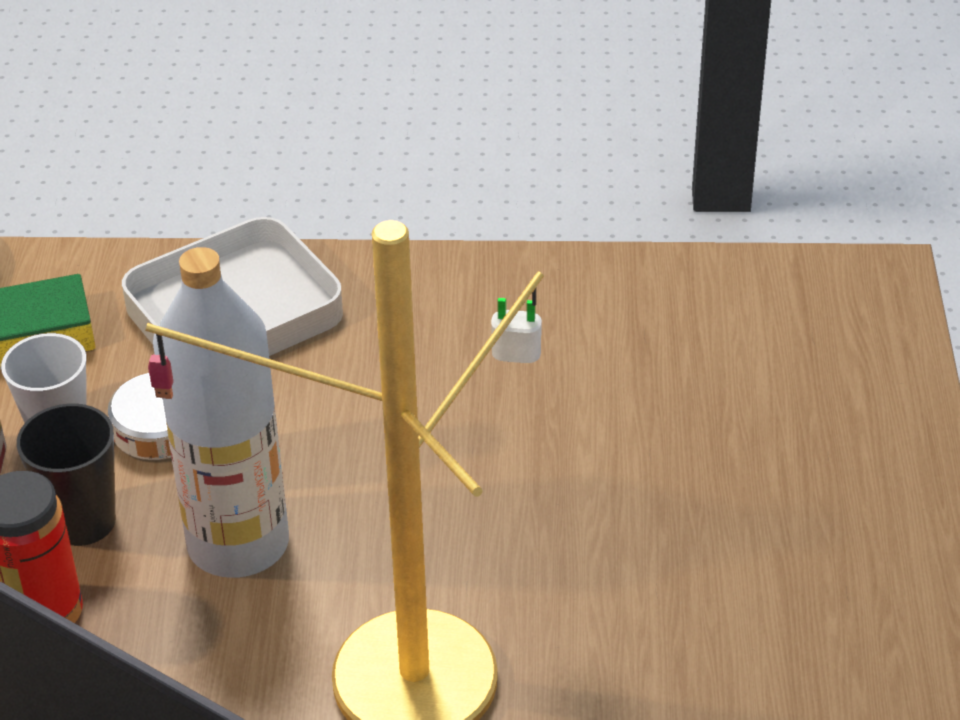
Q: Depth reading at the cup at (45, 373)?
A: I'd estimate 1.85 m.
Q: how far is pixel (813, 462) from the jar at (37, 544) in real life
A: I get 0.68 m.
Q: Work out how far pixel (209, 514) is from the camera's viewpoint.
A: Its depth is about 1.68 m.
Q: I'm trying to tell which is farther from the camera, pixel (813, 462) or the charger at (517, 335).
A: The more distant is pixel (813, 462).
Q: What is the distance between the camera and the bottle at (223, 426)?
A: Close to 1.61 m.
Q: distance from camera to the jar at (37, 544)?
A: 1.60 m.
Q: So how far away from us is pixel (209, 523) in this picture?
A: Depth: 1.68 m.
